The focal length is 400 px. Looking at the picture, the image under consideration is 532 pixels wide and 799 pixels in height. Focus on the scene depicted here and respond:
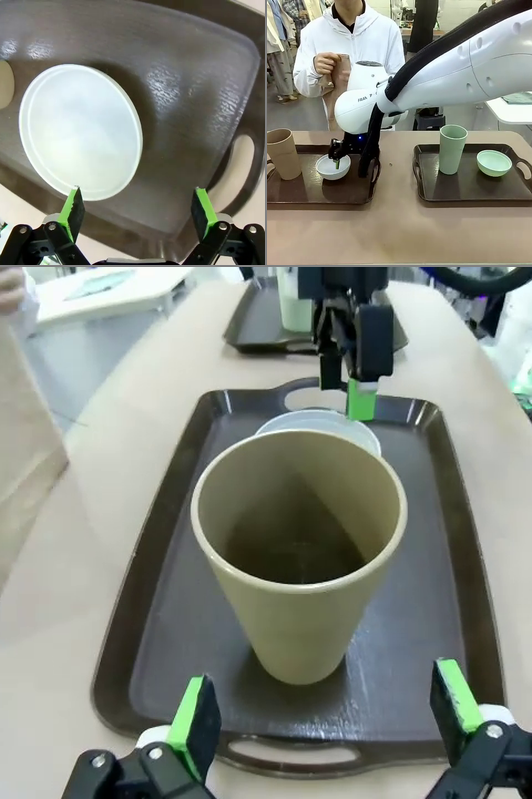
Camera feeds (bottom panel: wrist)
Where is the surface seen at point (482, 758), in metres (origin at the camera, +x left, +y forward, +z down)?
(-0.049, 0.073, 0.053)

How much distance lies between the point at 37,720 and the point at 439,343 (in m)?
0.758

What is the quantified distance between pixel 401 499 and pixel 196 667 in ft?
0.655

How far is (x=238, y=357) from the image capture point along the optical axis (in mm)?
578

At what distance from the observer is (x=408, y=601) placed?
305 mm

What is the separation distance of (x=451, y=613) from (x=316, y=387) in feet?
1.013

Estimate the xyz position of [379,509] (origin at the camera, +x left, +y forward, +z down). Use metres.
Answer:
(-0.052, 0.181, -0.011)

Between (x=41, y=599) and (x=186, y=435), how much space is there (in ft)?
0.729

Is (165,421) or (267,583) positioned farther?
(165,421)

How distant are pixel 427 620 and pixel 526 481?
229mm

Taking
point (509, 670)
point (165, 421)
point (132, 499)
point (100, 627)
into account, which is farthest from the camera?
point (165, 421)

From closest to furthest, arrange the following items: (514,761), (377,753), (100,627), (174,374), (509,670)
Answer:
(514,761) → (377,753) → (509,670) → (100,627) → (174,374)

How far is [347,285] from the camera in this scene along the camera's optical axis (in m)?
0.282

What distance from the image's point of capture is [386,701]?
256mm

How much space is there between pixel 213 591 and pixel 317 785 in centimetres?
16.9

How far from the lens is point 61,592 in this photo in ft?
1.101

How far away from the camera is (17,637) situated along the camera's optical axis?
1.009 feet

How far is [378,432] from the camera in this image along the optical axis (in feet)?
1.443

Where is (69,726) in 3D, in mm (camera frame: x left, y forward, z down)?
(153, 258, 145)

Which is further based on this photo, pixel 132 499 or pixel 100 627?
pixel 132 499

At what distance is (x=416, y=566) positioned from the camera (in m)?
0.325

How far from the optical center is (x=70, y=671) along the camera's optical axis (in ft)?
0.944
